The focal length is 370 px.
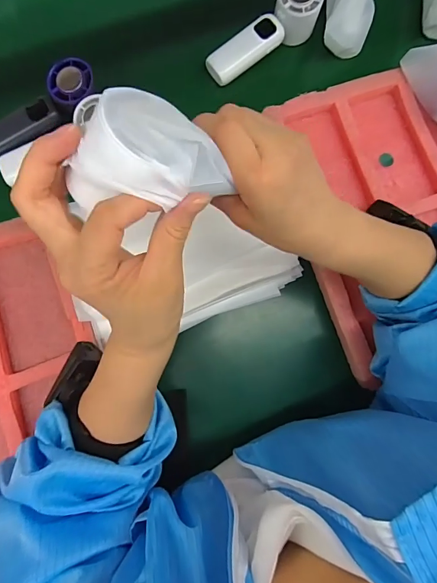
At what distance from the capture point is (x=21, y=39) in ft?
1.670

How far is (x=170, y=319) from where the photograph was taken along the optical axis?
228 millimetres

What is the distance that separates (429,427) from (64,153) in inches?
10.86

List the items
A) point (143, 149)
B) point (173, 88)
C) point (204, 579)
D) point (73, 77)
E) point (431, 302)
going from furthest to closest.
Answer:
1. point (173, 88)
2. point (73, 77)
3. point (431, 302)
4. point (204, 579)
5. point (143, 149)

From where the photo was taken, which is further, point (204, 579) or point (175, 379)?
point (175, 379)

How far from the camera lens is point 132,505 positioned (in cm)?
30.4

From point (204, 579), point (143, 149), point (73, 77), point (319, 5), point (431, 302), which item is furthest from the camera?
point (319, 5)

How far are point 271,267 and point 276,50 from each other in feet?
0.936

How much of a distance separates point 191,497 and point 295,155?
0.907 ft

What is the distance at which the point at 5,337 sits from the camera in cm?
38.7

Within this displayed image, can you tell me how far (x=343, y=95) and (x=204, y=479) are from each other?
1.430 feet

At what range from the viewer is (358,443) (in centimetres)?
28.5

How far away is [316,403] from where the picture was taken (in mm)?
424

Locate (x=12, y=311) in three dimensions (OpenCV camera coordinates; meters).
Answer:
(-0.230, 0.021, 0.393)

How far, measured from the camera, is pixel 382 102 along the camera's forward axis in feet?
1.444

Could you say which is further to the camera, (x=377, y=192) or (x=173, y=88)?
(x=173, y=88)

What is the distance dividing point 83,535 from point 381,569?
0.196m

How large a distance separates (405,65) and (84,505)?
0.548 m

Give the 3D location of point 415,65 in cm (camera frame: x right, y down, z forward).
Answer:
(22.3, -25.8, 41.6)

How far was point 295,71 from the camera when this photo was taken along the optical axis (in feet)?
1.645

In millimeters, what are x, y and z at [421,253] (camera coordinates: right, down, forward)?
(174, -35, 329)

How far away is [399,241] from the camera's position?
321 mm
